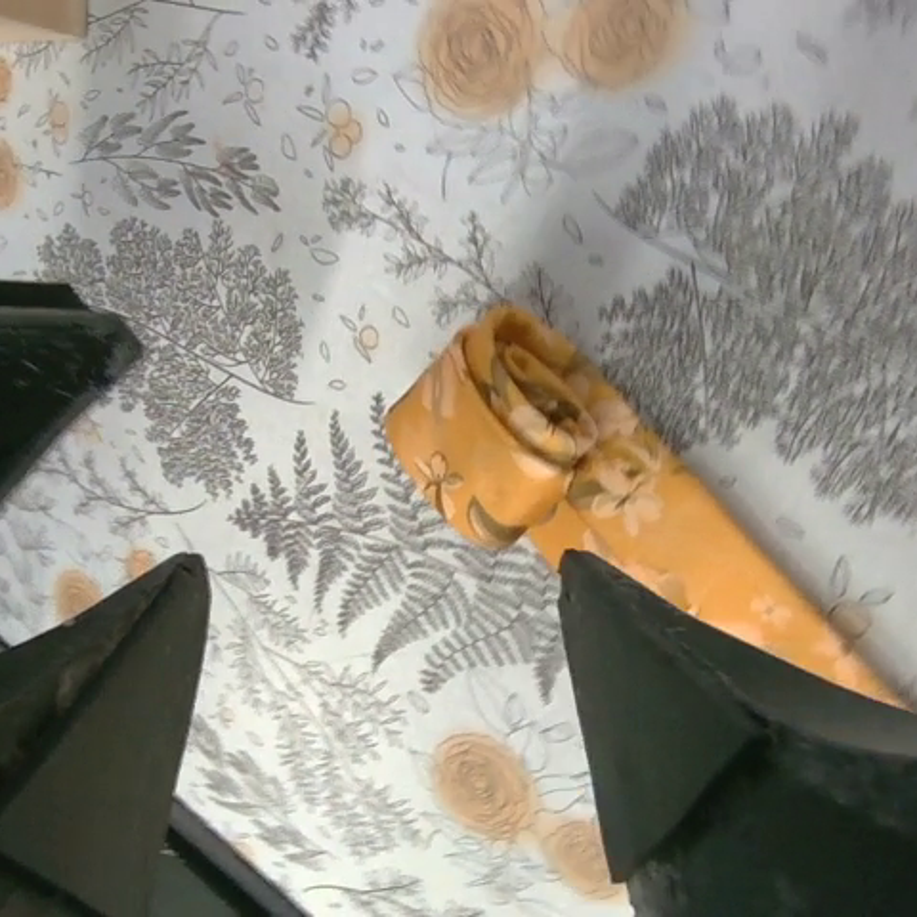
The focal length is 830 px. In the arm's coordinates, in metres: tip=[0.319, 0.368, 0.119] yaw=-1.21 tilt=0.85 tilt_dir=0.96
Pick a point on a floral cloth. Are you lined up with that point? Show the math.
Floral cloth: at (532, 457)
Going straight down, the gripper lands at: (557, 482)
Offset right in the picture ≈ -0.005 m
Offset up in the picture ≈ 0.007 m
Picture right, in the arm's axes = (cos(yaw), sin(yaw)) = (cos(-1.21), sin(-1.21)) = (0.353, -0.936)
Picture up, in the arm's axes = (-sin(yaw), cos(yaw)) = (0.936, 0.353)
Move = offset right × picture right + offset up × picture up = -0.005 × (0.353, -0.936) + 0.007 × (0.936, 0.353) = (0.005, 0.007) m
New position = tip + move = (0.319, 0.368) + (0.005, 0.007) = (0.324, 0.375) m
Length of the move = √(0.005² + 0.007²) = 0.009 m
Lined up (within 0.02 m)? 0.009 < 0.02, so yes
